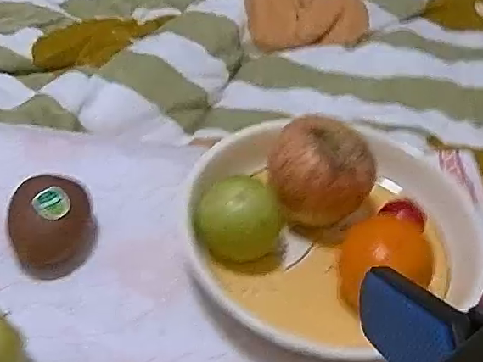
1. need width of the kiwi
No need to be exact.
Roughly 5 centimeters.
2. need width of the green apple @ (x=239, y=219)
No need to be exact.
Roughly 5 centimeters.
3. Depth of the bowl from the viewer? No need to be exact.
Somewhere near 37 centimeters.
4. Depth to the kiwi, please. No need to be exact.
Around 37 centimeters.
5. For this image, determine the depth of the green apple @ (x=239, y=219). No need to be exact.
36 centimeters or so.
